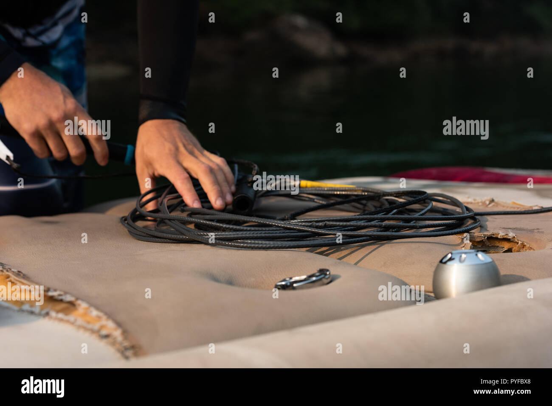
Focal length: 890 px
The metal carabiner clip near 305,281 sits 99.3 cm from the camera.
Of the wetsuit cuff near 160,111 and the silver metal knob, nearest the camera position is the silver metal knob.
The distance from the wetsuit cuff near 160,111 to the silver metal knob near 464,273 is 53.8 cm.
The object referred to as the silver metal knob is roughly 7.2 cm long.
